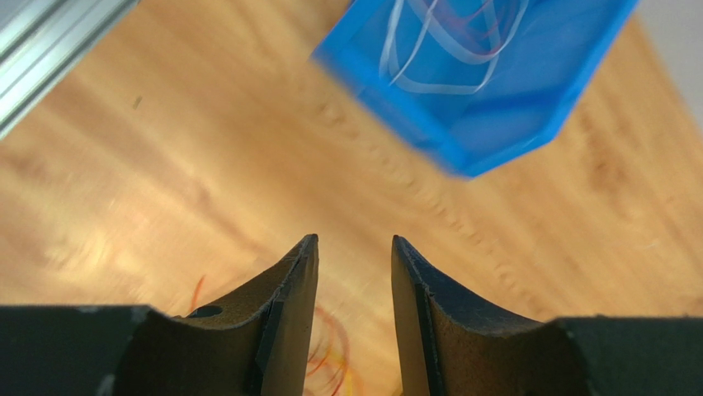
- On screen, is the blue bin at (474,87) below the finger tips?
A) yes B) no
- B) no
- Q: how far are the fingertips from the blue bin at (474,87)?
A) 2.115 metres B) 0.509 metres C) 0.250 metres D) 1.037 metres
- C) 0.250 metres
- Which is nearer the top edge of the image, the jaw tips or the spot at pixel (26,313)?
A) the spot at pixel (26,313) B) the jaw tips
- B) the jaw tips
